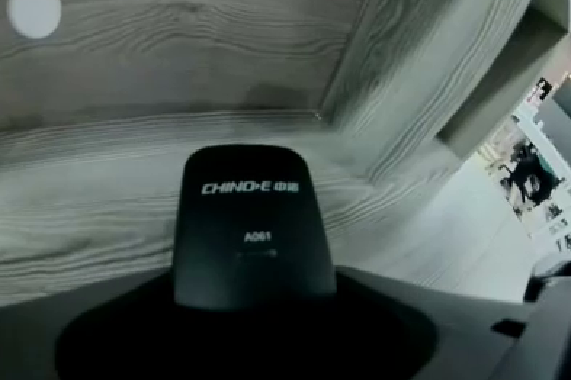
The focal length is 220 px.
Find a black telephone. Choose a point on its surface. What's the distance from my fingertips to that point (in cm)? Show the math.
Where the fingertips would meet: at (269, 262), depth: about 11.0 cm
Black telephone: at (252, 225), depth: about 8.6 cm
Ahead = object depth - fingertip depth = 8.6 - 11.0 = -2.4 cm
Right of the fingertips: about -0.9 cm
Down from the fingertips: about -2.8 cm
Straight-line distance = sqrt(ahead^2 + right^2 + down^2) = sqrt((-2.4)^2 + (-0.9)^2 + (-2.8)^2) = 3.8 cm
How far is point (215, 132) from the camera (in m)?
0.21
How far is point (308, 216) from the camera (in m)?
0.09
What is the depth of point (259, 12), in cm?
17.2
